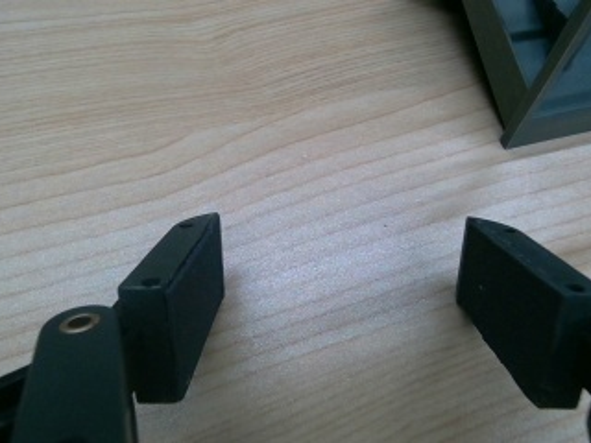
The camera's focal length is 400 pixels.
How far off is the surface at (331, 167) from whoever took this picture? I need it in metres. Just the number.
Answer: 0.131
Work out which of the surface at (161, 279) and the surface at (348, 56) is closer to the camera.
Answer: surface at (161, 279)
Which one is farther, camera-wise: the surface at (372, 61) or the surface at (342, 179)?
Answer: surface at (372, 61)
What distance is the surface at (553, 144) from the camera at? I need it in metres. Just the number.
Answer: 0.135
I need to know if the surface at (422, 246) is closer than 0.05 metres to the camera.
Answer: nope
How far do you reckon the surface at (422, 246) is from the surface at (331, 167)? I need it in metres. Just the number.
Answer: 0.038
